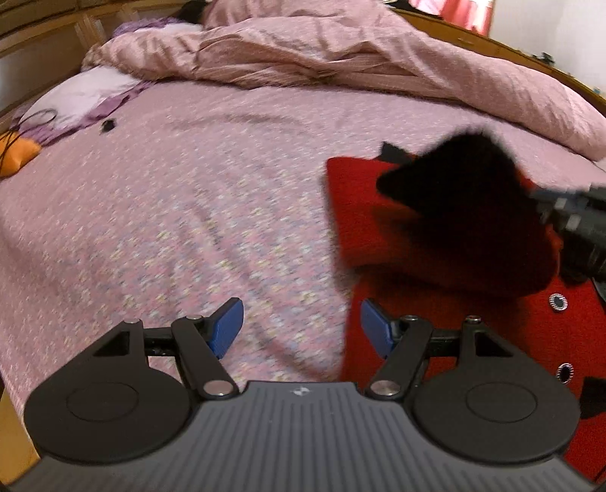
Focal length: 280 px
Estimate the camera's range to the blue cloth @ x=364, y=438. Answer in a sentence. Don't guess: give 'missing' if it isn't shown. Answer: missing
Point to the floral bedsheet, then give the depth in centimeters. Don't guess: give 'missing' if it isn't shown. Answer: x=189, y=212, 25.7 cm
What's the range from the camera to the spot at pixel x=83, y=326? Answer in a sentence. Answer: The spot at pixel x=83, y=326 appears at a camera distance of 18.3 cm.
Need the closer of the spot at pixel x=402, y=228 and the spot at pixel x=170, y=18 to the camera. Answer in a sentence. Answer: Weighing the spot at pixel x=402, y=228 against the spot at pixel x=170, y=18 for camera distance, the nearer is the spot at pixel x=402, y=228.
